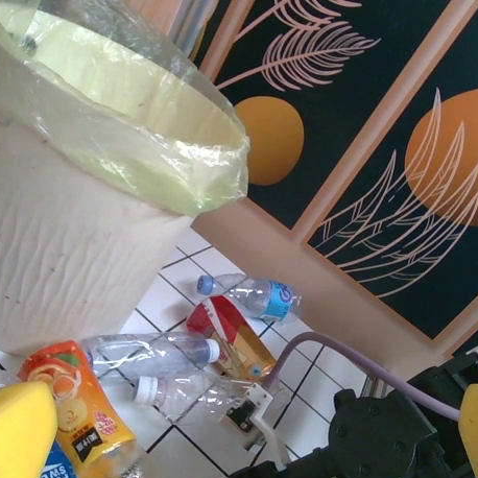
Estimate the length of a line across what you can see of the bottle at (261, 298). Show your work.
Real size ≈ 18.9 cm
Endpoints: (196, 284), (299, 307)
Apparent size = √((299 - 196)² + (307 - 284)²) = 106 px
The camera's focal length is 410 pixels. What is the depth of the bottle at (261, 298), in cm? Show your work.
Depth = focal length · real size / apparent size = 410 · 18.9 / 106 = 73.1 cm
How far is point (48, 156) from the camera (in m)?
0.314
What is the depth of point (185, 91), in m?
0.522
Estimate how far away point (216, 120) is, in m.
0.501
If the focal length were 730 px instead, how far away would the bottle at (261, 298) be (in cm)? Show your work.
Depth = focal length · real size / apparent size = 730 · 18.9 / 106 = 130.2 cm
